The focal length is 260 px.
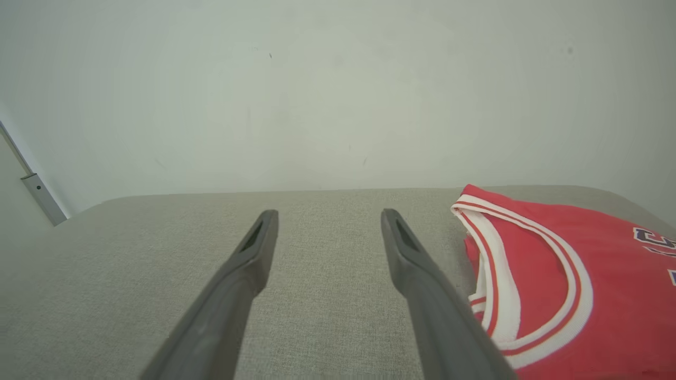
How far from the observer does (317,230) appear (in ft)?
1.14

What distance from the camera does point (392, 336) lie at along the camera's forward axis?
0.696 ft

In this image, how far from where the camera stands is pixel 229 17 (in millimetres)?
508

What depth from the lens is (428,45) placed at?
47.6 centimetres

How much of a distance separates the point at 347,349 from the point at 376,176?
0.45 metres

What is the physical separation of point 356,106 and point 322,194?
0.22m

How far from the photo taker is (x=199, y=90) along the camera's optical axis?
59.0 centimetres

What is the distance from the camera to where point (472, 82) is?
19.38 inches

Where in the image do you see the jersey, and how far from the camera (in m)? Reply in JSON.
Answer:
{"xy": [571, 279], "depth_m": 0.175}

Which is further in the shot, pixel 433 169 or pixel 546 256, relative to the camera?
pixel 433 169

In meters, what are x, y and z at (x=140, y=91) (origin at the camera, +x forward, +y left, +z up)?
(0.617, 0.480, 0.240)

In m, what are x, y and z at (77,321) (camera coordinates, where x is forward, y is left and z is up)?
(0.257, 0.272, -0.138)

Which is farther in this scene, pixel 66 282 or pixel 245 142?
pixel 245 142

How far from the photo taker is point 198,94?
595mm

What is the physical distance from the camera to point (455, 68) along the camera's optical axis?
0.49 meters

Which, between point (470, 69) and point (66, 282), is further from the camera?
point (470, 69)

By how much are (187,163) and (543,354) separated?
0.77 meters

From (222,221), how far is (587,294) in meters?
0.41
